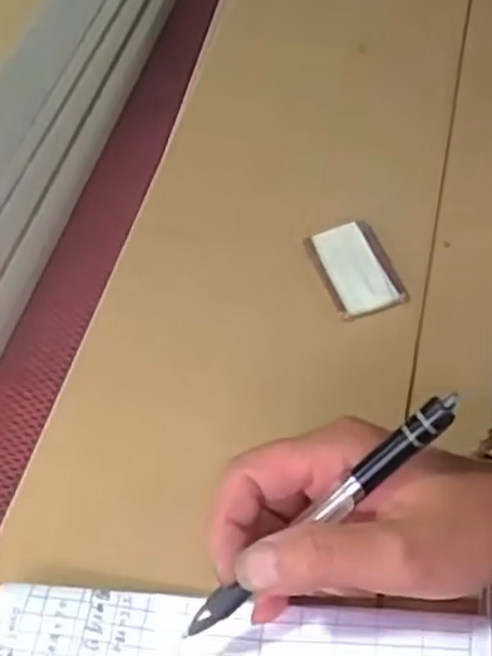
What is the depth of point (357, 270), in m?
0.464
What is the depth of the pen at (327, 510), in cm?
31.6
